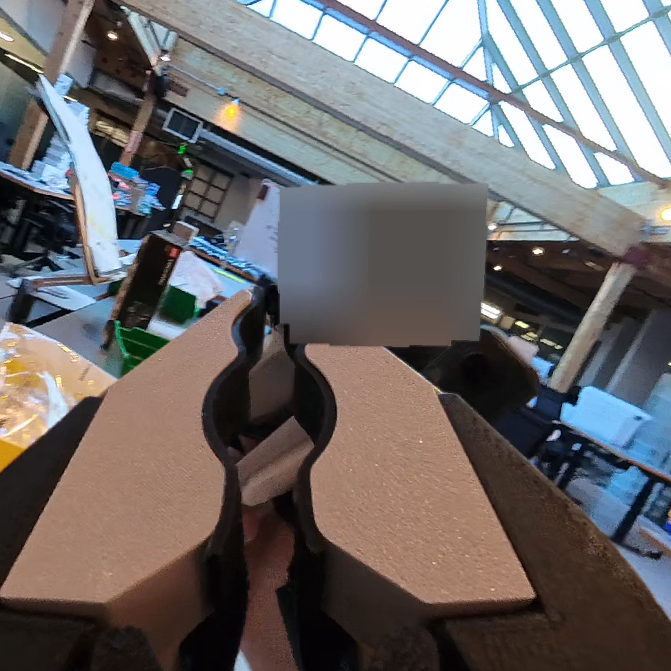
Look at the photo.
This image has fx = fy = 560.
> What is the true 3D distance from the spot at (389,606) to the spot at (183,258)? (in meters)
~1.869 meters
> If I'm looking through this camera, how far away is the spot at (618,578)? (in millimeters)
Roughly 70 millimeters.
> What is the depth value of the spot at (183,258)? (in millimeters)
Roughly 1833 millimeters from the viewpoint.
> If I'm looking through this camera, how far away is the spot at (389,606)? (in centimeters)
The spot at (389,606) sits about 6.6 centimeters away.
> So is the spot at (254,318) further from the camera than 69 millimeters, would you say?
Yes.
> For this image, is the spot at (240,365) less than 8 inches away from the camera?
Yes.
